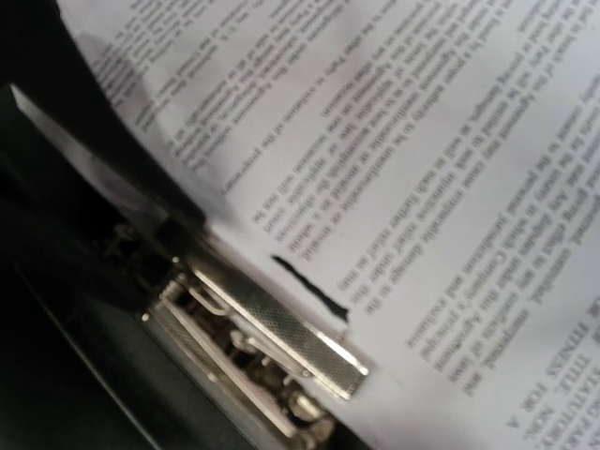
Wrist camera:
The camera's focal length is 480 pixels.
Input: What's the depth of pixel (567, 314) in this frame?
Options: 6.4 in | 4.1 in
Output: 4.1 in
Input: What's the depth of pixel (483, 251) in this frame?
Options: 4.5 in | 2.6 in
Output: 4.5 in
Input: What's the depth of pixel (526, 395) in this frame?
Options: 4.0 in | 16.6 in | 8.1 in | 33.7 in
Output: 4.0 in
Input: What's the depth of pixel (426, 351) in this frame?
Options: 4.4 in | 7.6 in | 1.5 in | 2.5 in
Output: 4.4 in
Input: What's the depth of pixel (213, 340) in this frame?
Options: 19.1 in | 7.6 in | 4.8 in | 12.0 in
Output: 4.8 in
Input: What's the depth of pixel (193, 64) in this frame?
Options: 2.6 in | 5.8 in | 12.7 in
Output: 5.8 in
